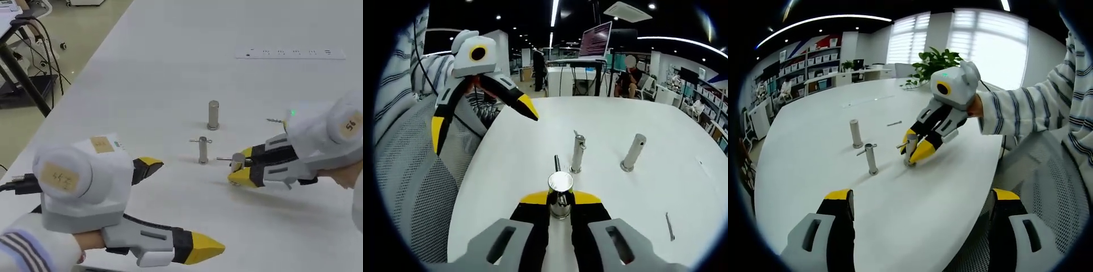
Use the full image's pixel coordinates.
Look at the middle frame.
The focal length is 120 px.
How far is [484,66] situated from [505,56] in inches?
184.12

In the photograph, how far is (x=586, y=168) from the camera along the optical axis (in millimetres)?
183

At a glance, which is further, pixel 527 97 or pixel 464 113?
pixel 464 113

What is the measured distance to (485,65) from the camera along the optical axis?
14.5 cm

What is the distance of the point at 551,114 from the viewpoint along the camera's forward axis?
34.9 centimetres

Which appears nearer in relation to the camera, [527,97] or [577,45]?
[527,97]

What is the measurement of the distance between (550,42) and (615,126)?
18.817 feet

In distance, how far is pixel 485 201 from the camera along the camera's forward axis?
13.1 centimetres

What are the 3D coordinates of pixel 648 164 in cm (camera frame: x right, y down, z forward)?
(17.9, 5.1, 17.4)

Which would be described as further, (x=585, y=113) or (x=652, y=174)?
(x=585, y=113)

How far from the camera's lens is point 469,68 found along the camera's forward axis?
5.03 inches

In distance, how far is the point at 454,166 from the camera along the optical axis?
0.567 feet

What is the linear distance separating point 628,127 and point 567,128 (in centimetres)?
16.8

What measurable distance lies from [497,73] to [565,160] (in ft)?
0.659

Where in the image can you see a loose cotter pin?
(669, 225)

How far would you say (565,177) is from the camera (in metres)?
0.092

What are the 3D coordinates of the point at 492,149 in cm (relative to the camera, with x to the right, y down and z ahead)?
(-12.8, 2.2, 22.5)

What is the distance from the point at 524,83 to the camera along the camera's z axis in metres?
4.803
